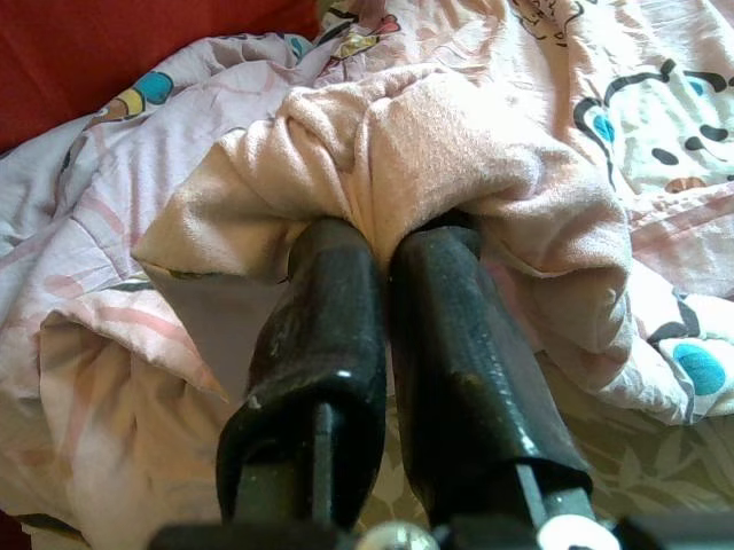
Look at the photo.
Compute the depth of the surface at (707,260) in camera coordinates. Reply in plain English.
Close to 316 millimeters.
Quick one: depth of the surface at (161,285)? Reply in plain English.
Estimated at 106 millimeters.
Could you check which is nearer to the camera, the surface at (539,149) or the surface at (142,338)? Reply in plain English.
That's the surface at (539,149).
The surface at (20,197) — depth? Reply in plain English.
372 millimeters.
